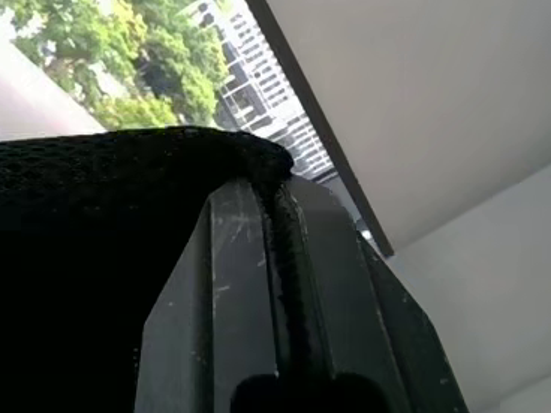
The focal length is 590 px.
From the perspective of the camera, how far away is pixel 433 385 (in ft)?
0.214

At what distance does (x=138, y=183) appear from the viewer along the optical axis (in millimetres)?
99

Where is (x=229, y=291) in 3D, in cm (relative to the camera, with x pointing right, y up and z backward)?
(-0.5, -1.0, -6.9)

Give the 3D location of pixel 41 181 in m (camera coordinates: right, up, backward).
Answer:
(-0.042, 0.004, -0.105)

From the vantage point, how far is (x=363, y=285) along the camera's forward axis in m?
0.072

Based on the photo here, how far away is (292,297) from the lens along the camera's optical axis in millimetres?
72

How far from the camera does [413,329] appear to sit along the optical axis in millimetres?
71

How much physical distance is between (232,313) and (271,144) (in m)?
0.044

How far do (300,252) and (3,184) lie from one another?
0.063m

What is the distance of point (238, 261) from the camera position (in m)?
0.073

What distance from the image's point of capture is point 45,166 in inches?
4.24

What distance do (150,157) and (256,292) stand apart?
43 mm

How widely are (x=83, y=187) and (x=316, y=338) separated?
0.055m

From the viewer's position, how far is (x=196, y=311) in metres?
0.067

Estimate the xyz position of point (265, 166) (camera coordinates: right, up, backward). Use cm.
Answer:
(-0.2, 0.6, -9.7)

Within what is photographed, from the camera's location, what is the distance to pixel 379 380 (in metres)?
0.063
